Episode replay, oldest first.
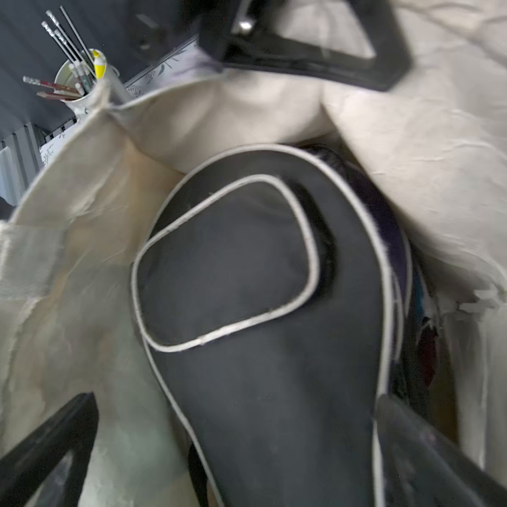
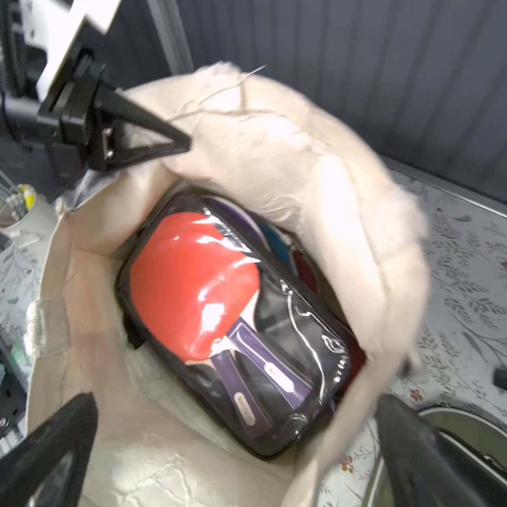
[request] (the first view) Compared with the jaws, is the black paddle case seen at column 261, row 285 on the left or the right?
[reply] right
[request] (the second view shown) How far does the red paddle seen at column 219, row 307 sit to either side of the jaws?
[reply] left by 2.6 cm
